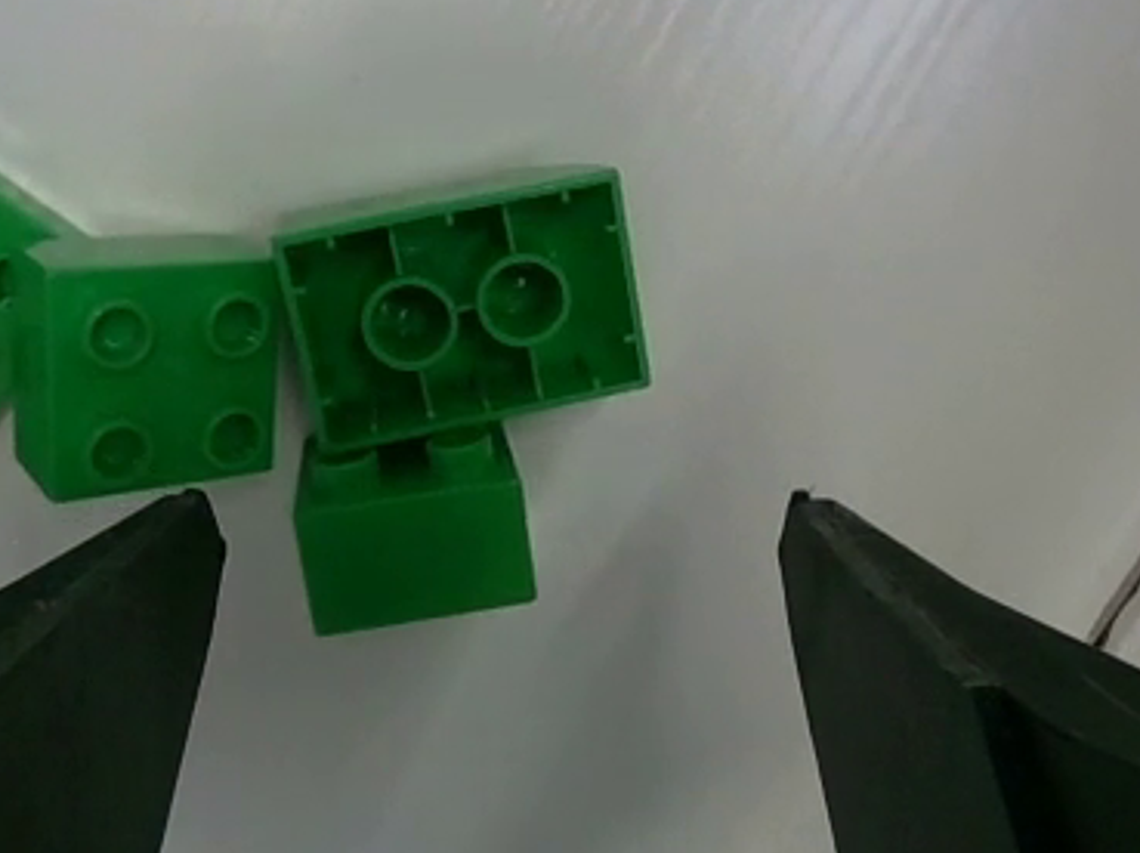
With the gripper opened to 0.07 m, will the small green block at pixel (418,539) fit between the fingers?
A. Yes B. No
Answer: A. Yes
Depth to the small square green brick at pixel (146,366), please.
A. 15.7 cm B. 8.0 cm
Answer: A. 15.7 cm
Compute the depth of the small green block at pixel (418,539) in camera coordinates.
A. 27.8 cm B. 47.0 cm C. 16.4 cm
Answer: C. 16.4 cm
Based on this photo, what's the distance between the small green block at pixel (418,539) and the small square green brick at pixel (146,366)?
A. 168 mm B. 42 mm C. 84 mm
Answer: B. 42 mm
